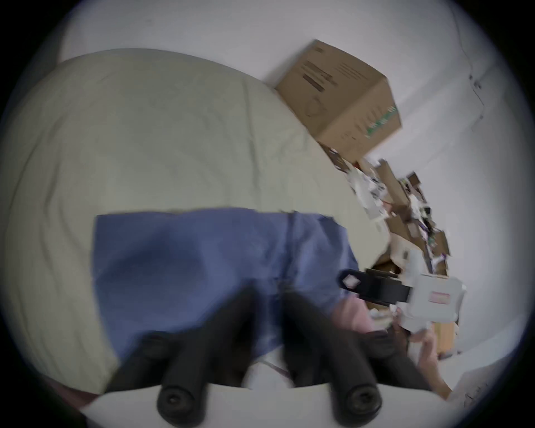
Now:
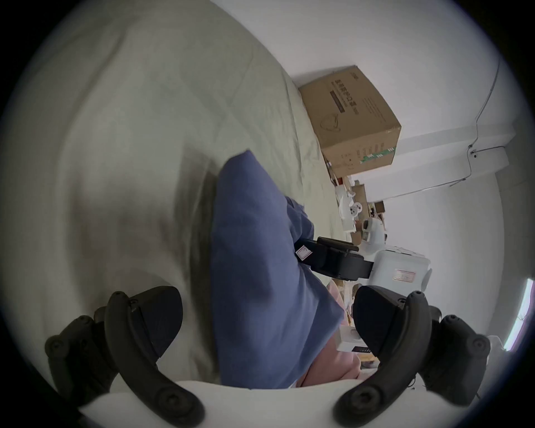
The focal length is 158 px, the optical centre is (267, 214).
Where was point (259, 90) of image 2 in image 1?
[190, 111]
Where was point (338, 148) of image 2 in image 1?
[333, 130]
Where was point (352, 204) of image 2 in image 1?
[372, 187]
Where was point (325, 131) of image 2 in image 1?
[313, 117]
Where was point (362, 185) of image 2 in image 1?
[385, 163]
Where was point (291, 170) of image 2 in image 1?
[237, 176]
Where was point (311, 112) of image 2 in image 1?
[293, 105]
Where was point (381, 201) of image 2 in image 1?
[413, 173]
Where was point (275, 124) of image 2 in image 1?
[212, 135]
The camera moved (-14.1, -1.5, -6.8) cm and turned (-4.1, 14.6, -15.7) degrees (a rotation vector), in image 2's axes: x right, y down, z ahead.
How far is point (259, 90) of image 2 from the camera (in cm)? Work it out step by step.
In image 1: (190, 111)
Lens distortion: too large to triangulate
Estimated depth ≈ 28.0 cm
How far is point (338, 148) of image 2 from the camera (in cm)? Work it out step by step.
In image 1: (333, 130)
Lens distortion: too large to triangulate
Estimated depth ≈ 77.8 cm
